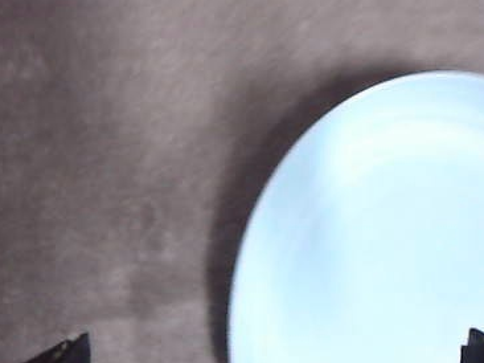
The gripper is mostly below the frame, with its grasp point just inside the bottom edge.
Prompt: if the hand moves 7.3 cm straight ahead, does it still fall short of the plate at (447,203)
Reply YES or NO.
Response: YES

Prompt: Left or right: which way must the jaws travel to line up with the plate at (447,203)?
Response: right

